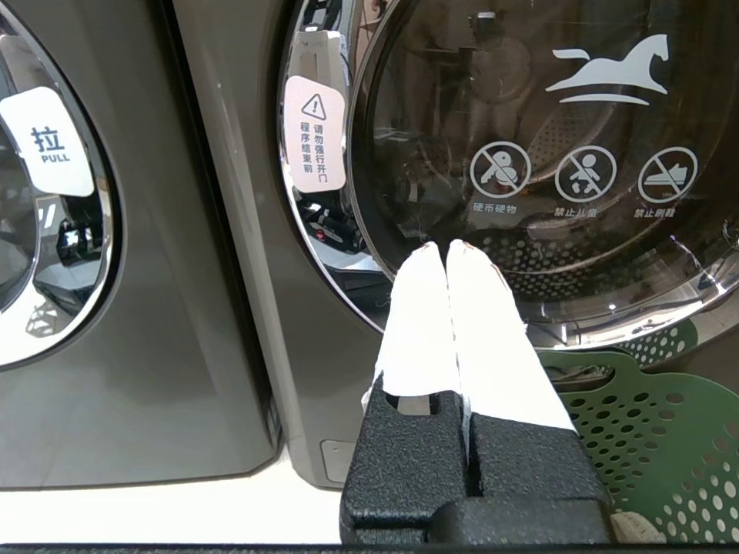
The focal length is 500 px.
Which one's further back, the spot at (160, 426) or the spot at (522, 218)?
the spot at (160, 426)

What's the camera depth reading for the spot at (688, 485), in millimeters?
627mm

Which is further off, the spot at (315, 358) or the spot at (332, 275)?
the spot at (315, 358)

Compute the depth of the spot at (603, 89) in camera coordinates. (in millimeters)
388mm

